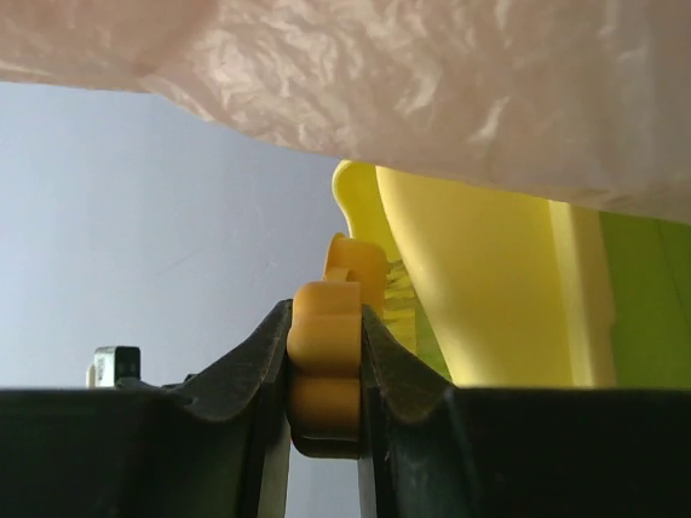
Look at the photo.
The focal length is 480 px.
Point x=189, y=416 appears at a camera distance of 4.1 cm.
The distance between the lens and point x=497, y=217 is 17.5 cm.
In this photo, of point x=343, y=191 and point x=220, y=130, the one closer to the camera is point x=343, y=191.
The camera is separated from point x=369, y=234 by 43.5 cm.
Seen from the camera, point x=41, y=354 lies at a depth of 75.5 cm.
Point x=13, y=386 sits 75.0 cm from the camera.
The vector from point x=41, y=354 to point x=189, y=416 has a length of 87.3 cm.
